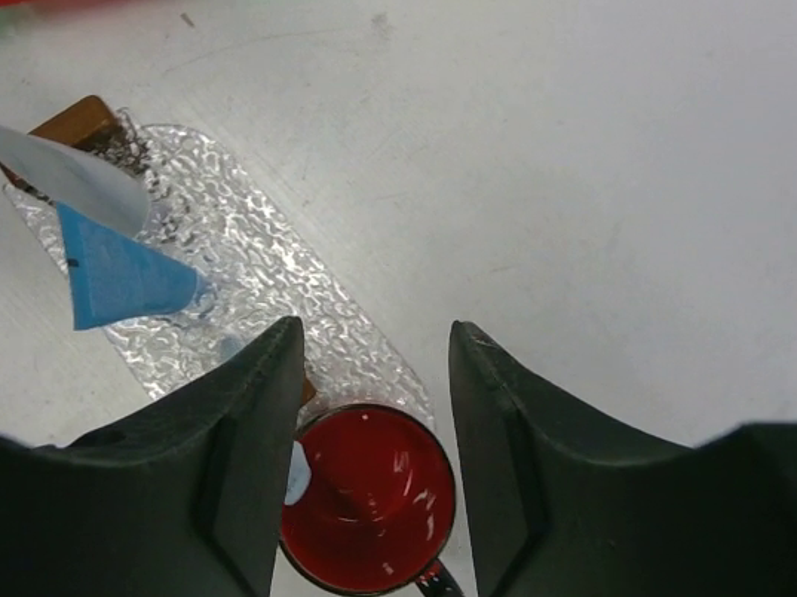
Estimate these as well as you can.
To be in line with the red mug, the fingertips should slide 0.007 meters to the left.
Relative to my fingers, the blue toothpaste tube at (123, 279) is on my left.
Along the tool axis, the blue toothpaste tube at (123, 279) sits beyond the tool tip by 0.062 meters.
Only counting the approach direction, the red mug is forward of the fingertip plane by 0.009 meters.
